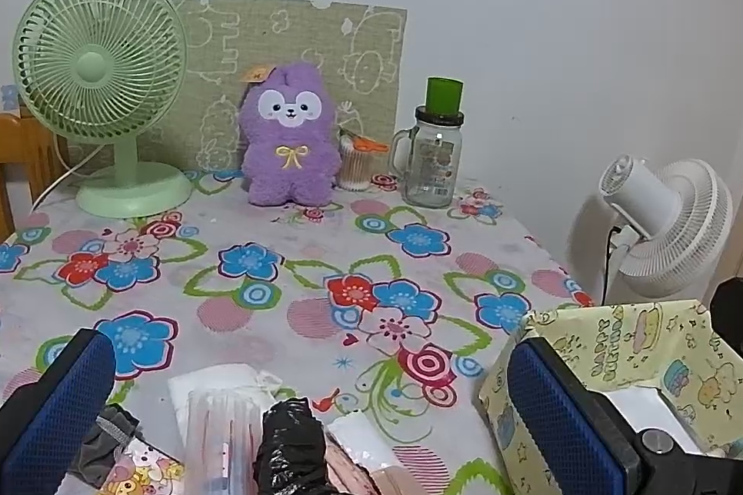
Is the purple plush toy wider than 9 in across?
no
If the robot picked up the purple plush toy, would it need to carry it left or right to reach the white fan?
right
With respect to the picture, does the white fan head down or up to reach the purple plush toy?
up
